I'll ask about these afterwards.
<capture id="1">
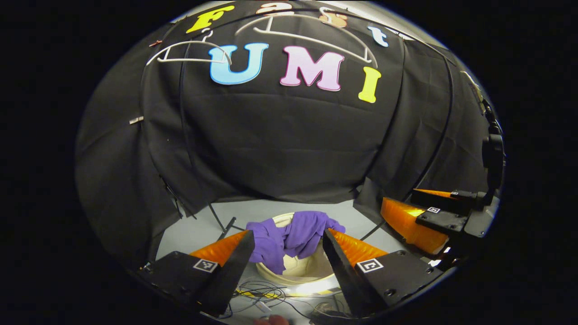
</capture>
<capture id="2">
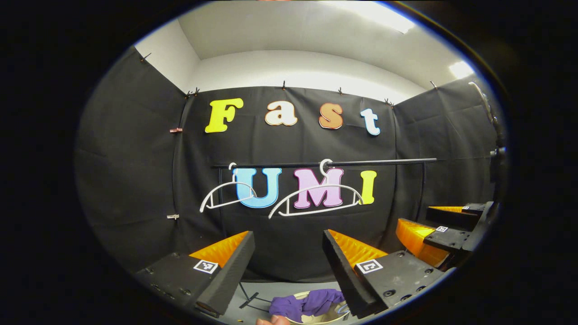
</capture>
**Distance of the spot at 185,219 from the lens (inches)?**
32.6 inches

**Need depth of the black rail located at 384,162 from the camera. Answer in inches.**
15.9 inches

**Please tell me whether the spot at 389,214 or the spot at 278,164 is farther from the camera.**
the spot at 389,214

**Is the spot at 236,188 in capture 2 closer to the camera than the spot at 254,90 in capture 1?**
no

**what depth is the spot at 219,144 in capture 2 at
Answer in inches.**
37.2 inches

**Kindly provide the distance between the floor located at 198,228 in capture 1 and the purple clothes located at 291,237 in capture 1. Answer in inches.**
34.5 inches

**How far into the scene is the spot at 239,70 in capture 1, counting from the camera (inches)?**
22.0 inches

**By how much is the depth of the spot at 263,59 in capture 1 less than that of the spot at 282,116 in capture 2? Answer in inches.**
18.4 inches

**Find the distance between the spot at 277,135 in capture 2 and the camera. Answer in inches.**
39.1 inches

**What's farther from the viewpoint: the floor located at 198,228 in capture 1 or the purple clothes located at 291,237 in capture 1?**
the floor

